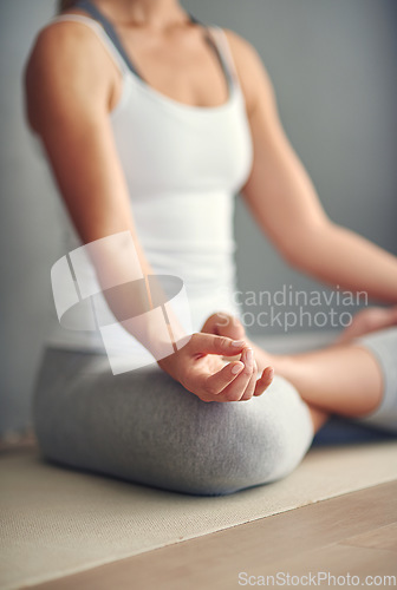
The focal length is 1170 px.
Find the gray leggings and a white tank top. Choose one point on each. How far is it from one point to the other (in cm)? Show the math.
Gray leggings: at (163, 427), depth: about 139.7 cm
White tank top: at (176, 187), depth: about 162.1 cm
Difference across the image: about 30.8 cm
Depth difference = 162.1 - 139.7 = 22.4 cm
Distance = sqrt(difference across the image^2 + depth difference^2) = sqrt(30.8^2 + 22.4^2) = 38.1 cm
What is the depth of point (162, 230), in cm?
161.1
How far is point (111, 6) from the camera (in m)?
1.665
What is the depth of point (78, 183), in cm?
147.3
